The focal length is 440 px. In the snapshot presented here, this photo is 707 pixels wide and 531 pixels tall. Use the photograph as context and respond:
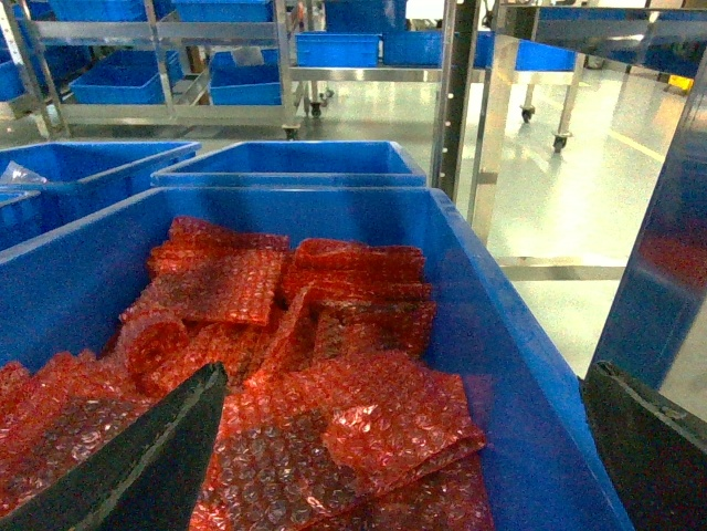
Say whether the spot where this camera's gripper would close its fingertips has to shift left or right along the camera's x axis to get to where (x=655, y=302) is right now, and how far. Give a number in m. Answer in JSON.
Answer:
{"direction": "right", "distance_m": 0.127}

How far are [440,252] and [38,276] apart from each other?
329mm

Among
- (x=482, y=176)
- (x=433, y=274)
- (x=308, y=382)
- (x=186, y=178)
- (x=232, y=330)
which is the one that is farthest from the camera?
(x=482, y=176)

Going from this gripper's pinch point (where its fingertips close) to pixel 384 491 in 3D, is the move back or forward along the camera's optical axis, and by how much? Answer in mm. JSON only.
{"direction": "forward", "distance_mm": 122}

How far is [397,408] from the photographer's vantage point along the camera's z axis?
0.839 feet

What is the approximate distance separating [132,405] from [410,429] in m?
0.166

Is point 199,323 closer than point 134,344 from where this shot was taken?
No

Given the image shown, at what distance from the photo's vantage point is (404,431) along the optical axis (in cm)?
24.3

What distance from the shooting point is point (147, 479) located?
0.069 meters

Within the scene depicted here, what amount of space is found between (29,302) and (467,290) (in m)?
0.317

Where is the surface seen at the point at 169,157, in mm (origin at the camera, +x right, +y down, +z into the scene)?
(-356, -221, 827)

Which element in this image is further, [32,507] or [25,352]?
[25,352]

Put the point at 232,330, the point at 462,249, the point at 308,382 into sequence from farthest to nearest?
the point at 232,330 > the point at 462,249 > the point at 308,382

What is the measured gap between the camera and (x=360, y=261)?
458 mm

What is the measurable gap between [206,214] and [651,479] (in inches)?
20.81

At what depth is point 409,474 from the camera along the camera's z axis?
0.232 meters

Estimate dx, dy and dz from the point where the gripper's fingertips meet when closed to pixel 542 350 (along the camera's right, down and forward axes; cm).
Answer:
(7.4, 1.1, 10.0)

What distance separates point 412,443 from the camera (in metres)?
0.238

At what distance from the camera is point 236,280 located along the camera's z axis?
0.435 metres

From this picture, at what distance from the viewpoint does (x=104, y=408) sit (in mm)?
260

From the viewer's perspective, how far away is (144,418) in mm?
78

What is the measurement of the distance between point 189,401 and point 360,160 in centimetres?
93.9

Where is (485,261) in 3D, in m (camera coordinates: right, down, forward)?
(0.085, -0.010, 0.303)

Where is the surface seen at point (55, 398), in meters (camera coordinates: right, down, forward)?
(-0.177, 0.071, 0.257)

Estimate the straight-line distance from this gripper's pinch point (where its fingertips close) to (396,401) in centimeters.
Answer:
16.8

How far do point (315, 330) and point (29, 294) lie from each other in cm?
21.8

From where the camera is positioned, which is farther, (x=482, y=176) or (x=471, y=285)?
(x=482, y=176)
